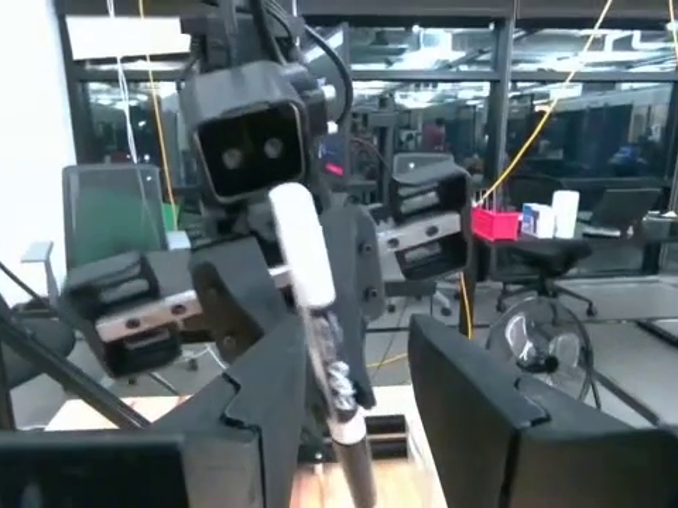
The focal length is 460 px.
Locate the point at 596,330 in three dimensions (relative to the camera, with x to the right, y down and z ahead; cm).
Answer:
(175.7, 52.6, 317.9)

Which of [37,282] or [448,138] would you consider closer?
[37,282]

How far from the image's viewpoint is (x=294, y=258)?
0.117m

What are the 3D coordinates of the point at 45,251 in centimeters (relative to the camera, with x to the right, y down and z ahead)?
(-127.2, -0.9, 191.9)

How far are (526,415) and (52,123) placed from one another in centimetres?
372.3

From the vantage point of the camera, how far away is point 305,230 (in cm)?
11.5

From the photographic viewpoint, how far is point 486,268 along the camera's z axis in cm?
345.0

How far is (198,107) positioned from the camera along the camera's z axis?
172 mm

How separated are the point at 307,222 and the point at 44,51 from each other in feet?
12.303

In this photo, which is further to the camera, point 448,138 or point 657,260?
point 657,260

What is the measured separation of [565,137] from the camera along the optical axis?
3.833 meters

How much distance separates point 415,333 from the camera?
98 millimetres

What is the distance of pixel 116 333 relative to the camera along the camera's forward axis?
188 mm

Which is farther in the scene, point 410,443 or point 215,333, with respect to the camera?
point 410,443

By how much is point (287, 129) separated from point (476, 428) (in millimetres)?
146

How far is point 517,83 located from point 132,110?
119.33 inches

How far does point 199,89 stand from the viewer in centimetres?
18.0

